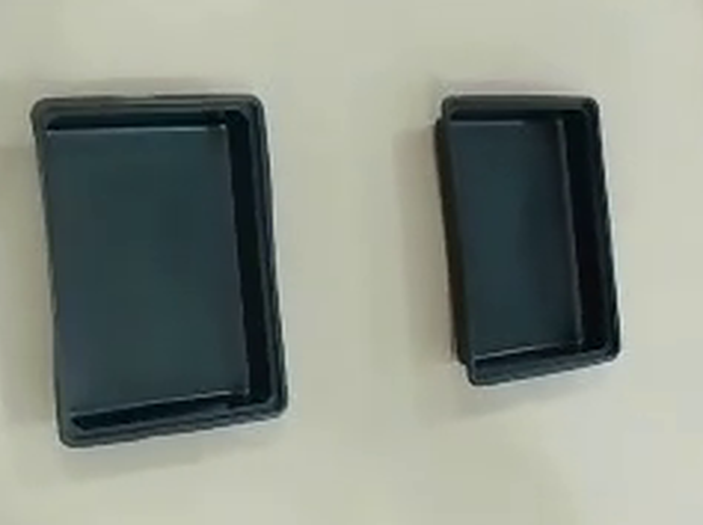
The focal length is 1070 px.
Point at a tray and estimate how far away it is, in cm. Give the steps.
Position in the image: (161, 241)
Endpoints: (147, 100), (173, 431)
Apparent span = sqrt((173 - 147)**2 + (431 - 100)**2) = 332 px
Physical span ~ 18.8 cm
Distance from the camera = focal length * physical span / apparent span = 1070 * 18.8 / 332 = 60.6 cm
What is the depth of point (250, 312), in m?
0.64
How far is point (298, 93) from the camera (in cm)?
65.4
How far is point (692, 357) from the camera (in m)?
0.81
